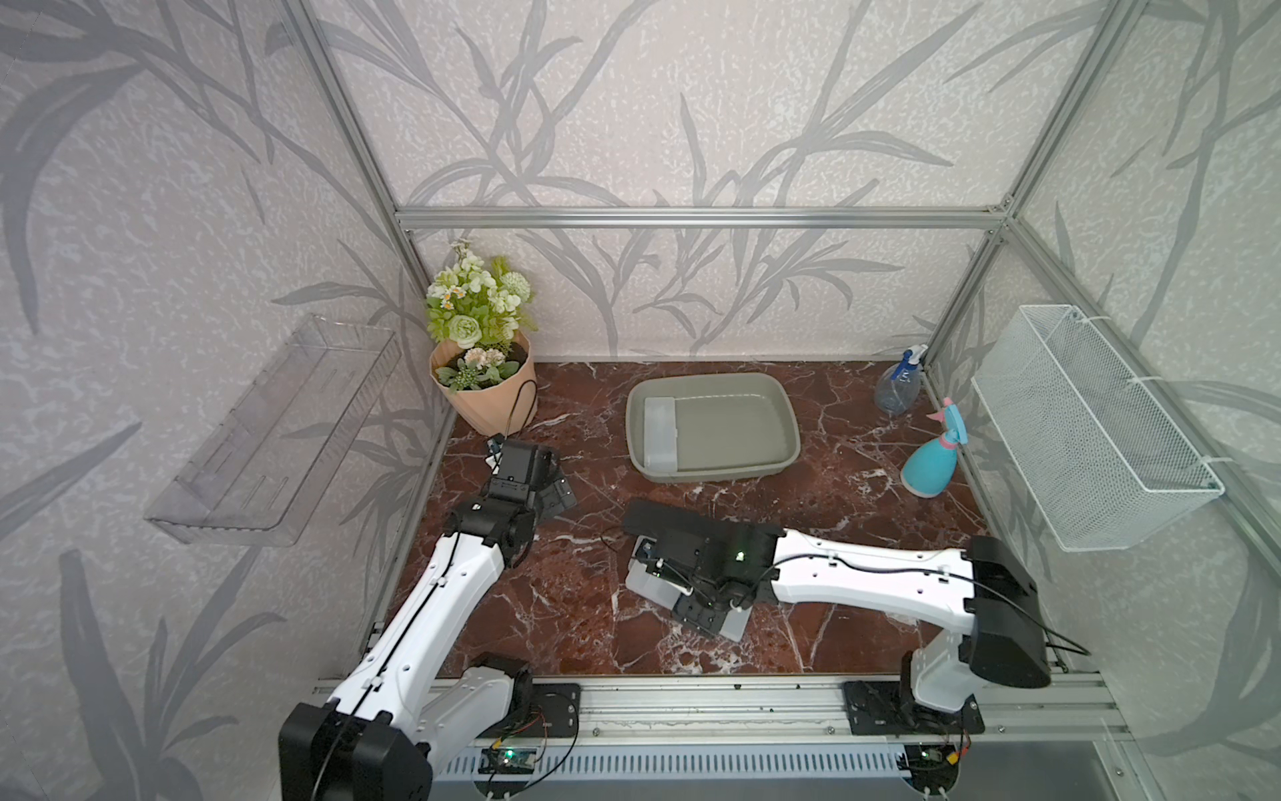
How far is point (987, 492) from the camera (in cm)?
105.1
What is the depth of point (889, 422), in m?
1.13
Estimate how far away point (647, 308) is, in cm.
116.3
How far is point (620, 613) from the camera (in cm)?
84.8
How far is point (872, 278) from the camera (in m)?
1.11
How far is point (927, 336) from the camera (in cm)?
122.1
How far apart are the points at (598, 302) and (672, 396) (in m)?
0.28
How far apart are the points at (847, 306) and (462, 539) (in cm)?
98.1
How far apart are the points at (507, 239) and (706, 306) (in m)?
0.46
